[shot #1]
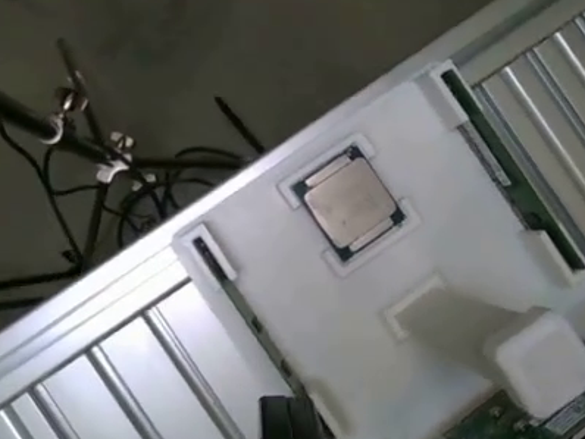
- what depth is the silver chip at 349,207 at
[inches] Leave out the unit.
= 13.0
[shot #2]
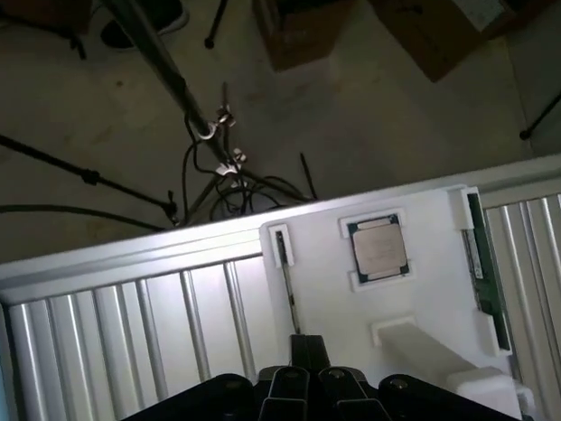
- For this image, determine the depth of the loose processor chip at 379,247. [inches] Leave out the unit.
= 11.9
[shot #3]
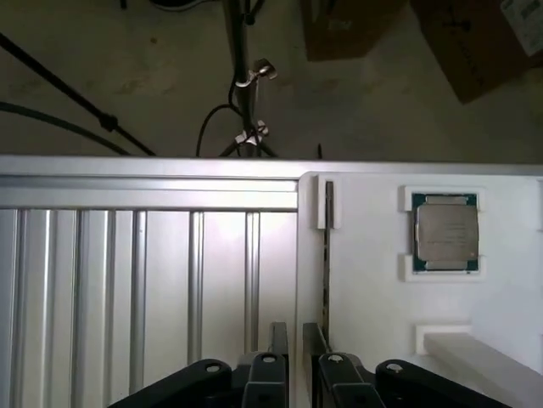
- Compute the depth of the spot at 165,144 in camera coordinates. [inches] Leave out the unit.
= 41.9
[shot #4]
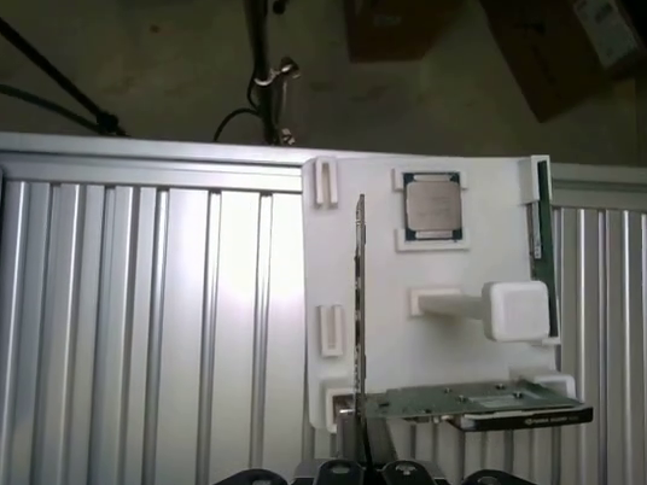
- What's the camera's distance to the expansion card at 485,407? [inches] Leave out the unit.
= 11.6
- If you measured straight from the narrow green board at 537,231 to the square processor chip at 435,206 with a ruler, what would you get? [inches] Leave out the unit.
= 3.3
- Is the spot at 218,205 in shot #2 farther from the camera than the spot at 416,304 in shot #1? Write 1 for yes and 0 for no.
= 1
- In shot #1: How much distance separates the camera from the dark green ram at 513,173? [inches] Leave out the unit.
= 13.1
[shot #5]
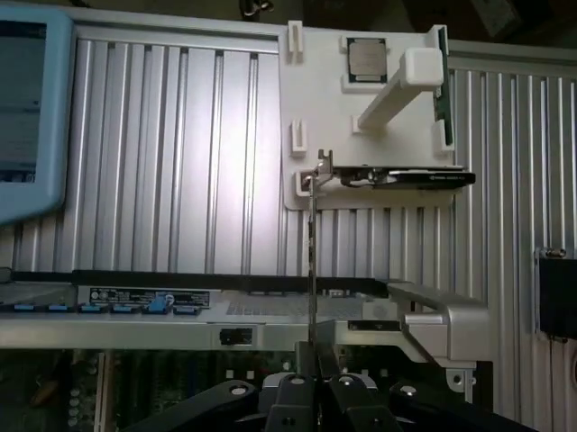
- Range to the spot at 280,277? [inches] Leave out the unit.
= 14.9
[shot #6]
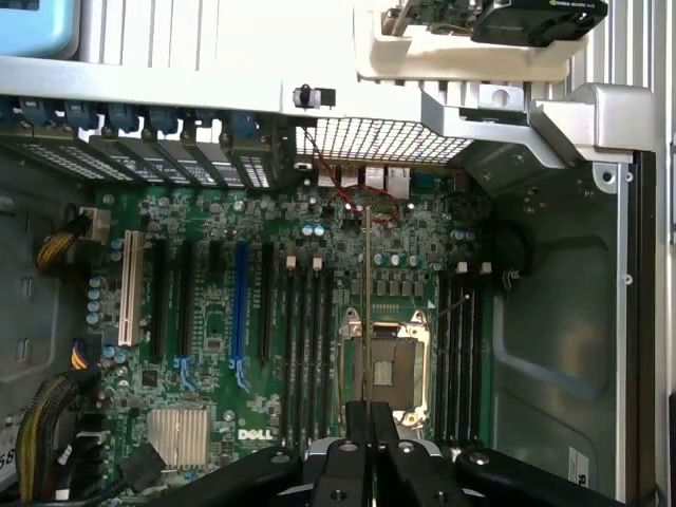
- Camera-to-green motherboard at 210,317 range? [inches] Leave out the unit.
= 13.0
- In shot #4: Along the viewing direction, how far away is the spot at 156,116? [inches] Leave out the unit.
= 47.7
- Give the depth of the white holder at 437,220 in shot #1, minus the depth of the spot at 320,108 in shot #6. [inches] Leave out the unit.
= 6.2
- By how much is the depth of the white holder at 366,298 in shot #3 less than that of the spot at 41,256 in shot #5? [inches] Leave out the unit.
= 5.3
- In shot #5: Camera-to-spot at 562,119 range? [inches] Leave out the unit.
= 17.3
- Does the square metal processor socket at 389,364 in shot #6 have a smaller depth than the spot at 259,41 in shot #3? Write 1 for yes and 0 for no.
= 1
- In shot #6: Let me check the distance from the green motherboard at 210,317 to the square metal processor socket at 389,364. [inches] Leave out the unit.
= 5.8
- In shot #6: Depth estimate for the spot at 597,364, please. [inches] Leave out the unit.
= 8.7
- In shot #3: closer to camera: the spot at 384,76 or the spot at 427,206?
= spot at 427,206
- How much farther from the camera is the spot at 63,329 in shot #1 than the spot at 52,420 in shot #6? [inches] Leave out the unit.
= 3.5
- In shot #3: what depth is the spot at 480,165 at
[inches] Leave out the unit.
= 9.6
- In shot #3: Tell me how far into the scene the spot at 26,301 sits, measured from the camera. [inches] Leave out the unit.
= 8.9
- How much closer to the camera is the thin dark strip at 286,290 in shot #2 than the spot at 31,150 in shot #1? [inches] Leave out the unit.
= 32.7
